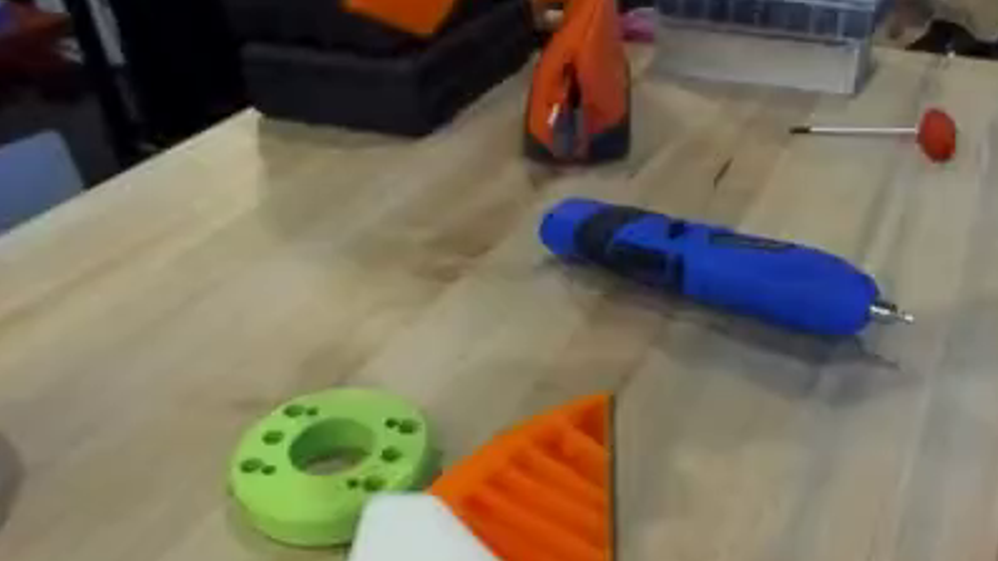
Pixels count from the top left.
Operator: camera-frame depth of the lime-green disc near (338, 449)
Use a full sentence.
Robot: The lime-green disc near (338, 449) lies at roughly 16.8 inches from the camera.
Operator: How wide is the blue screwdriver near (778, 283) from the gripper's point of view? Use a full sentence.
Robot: The blue screwdriver near (778, 283) is approximately 1.6 inches in width.
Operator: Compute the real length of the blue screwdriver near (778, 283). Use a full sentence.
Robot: End to end, the blue screwdriver near (778, 283) spans about 8.8 inches.
